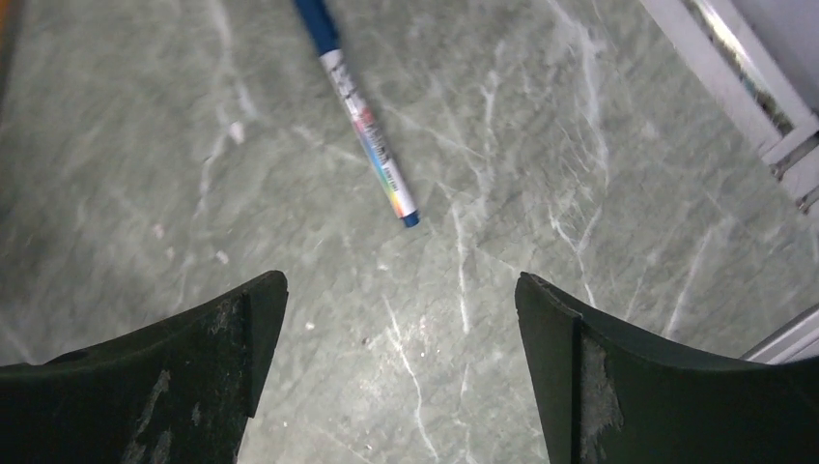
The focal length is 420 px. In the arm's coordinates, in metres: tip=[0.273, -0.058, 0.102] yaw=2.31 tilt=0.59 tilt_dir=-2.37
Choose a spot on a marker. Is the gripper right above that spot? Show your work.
Marker: pixel (353, 105)
Where the gripper would land: (410, 220)
Gap right in the picture ≈ -0.030 m
Gap up in the picture ≈ 0.061 m
Picture right, in the arm's axes = (cos(yaw), sin(yaw)) = (cos(2.31), sin(2.31)) = (-0.674, 0.739)
Picture up, in the arm's axes = (-sin(yaw), cos(yaw)) = (-0.739, -0.674)
Move = gap right * picture right + gap up * picture up = -0.030 * (-0.674, 0.739) + 0.061 * (-0.739, -0.674) = (-0.025, -0.063) m
Goal = tip + move = (0.273, -0.058) + (-0.025, -0.063) = (0.248, -0.121) m
Distance to move = sqrt((-0.025)^2 + (-0.063)^2) = 0.068 m
Lined up (within 0.02 m)? 0.068 >= 0.02, so no
